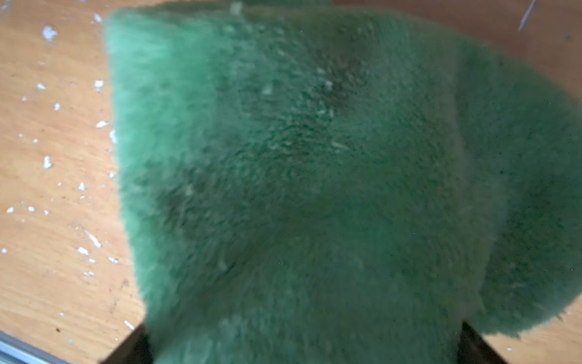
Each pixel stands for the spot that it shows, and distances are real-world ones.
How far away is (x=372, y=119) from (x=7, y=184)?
270 millimetres

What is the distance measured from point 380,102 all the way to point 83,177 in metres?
0.210

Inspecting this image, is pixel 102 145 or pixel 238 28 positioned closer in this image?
pixel 238 28

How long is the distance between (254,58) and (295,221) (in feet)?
0.120

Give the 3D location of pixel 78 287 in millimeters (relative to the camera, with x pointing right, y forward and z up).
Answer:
(-154, 250, -70)

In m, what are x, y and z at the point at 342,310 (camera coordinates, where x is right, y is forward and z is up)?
(0.012, 0.082, -0.028)

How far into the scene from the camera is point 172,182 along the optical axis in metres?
0.073

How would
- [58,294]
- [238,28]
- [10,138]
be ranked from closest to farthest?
[238,28] < [10,138] < [58,294]

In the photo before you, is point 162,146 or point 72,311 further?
point 72,311

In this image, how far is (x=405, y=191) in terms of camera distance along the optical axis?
8.5 cm

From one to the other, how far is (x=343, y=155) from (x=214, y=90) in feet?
0.111

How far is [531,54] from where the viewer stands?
14.4 centimetres

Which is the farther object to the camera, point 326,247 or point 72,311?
point 72,311

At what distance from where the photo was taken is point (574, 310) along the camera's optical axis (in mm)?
177

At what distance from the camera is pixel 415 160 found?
85mm

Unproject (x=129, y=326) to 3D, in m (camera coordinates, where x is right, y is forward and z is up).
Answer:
(-0.116, 0.250, -0.095)

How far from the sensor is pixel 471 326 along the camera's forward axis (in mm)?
87

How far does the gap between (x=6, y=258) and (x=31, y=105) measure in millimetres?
120

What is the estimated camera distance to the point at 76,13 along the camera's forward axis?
0.605 ft

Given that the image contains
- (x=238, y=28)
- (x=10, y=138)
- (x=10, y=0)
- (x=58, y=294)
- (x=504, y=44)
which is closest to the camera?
(x=238, y=28)

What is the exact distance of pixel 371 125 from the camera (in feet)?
0.269

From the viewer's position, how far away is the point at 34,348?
28.1cm

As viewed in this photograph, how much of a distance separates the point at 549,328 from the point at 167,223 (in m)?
0.204
